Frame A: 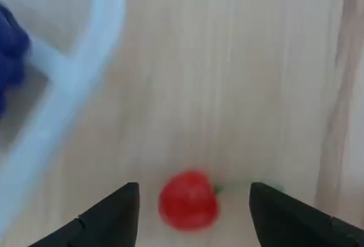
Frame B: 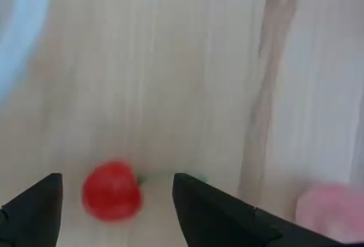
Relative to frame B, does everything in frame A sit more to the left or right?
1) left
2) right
2

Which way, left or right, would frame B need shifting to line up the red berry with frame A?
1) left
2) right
2

